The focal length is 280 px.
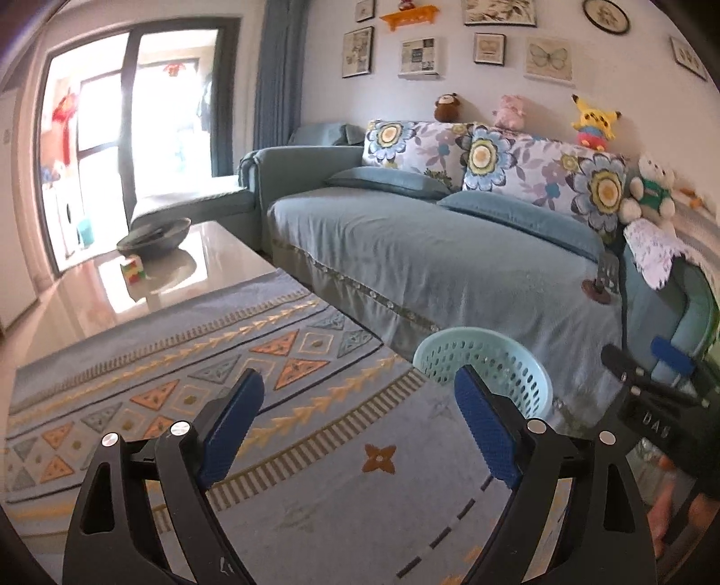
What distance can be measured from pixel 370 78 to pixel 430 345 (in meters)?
1.978

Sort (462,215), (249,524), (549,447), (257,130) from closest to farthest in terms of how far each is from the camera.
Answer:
(549,447)
(249,524)
(462,215)
(257,130)

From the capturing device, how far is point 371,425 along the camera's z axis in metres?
0.279

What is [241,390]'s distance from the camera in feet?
0.294

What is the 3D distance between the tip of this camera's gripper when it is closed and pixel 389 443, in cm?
17.7

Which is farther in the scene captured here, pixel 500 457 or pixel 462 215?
pixel 462 215

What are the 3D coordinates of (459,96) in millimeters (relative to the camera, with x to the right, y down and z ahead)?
(561, -1148, 1197)

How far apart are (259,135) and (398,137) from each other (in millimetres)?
1513

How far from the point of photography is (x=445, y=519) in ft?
0.596

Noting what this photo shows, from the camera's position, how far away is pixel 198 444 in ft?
0.202

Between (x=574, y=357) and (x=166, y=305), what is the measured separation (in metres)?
0.860

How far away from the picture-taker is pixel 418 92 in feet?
4.468

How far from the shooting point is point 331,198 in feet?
3.644

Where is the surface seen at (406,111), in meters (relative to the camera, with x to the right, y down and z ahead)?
(0.296, -1.198, 1.480)

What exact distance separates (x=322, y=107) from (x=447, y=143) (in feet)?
4.874

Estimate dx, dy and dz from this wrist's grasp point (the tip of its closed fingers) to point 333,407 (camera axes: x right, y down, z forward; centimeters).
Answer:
(-3.0, 9.0, 16.8)

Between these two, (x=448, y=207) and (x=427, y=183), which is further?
(x=427, y=183)

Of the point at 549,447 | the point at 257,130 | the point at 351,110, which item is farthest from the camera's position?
the point at 257,130

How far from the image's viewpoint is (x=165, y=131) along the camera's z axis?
5.551 feet

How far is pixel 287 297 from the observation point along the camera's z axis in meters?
0.499

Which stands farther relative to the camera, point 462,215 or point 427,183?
point 427,183

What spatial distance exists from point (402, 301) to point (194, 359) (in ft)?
1.973

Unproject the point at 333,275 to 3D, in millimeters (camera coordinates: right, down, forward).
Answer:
(-102, -85, 1035)

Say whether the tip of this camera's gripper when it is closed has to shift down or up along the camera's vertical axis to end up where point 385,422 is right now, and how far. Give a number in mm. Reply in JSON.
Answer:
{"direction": "down", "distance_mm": 103}

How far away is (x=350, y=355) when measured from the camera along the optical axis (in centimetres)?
37.7

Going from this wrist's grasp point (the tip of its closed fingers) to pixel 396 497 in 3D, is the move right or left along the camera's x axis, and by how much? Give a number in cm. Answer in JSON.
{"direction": "right", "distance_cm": 3.4}

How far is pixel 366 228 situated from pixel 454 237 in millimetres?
279
